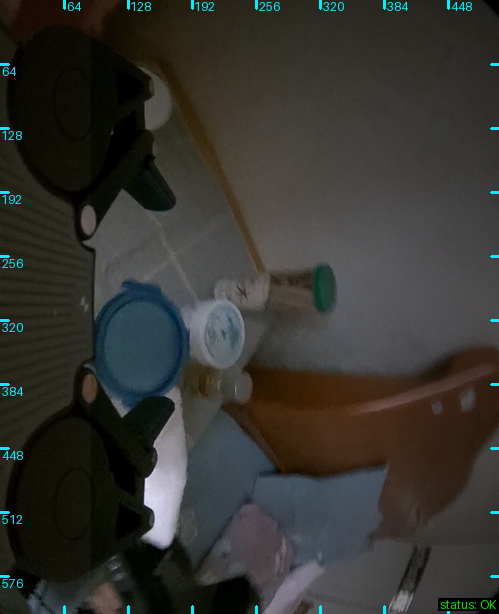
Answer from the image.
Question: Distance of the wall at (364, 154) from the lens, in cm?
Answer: about 34.2 cm

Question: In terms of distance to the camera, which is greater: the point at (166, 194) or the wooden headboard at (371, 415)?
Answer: the wooden headboard at (371, 415)

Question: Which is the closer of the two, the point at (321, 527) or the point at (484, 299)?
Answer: the point at (484, 299)

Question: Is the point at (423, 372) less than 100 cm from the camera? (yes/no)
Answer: yes

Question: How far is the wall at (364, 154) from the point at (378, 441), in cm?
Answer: about 54.1 cm

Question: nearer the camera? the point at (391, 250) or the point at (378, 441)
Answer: the point at (391, 250)

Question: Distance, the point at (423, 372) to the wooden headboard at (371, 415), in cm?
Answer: about 18.7 cm

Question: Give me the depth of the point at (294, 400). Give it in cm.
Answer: about 52.9 cm

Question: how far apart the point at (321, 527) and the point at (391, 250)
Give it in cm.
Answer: about 87.6 cm

